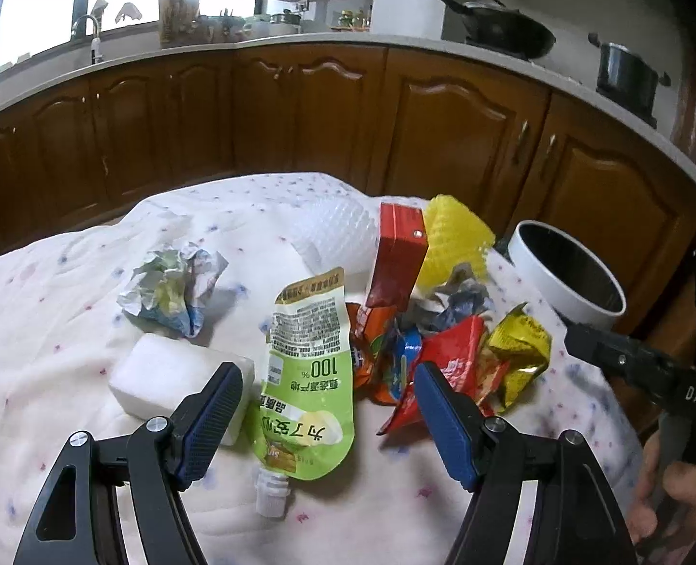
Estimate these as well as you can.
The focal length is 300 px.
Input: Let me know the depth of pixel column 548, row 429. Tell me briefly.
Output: About 166 mm from the camera.
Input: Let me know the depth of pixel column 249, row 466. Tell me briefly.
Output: About 134 mm from the camera.
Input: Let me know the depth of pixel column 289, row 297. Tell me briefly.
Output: About 183 mm from the camera.
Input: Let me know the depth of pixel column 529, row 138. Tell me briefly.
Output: About 519 mm from the camera.
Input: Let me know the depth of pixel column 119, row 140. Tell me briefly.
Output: About 901 mm from the camera.
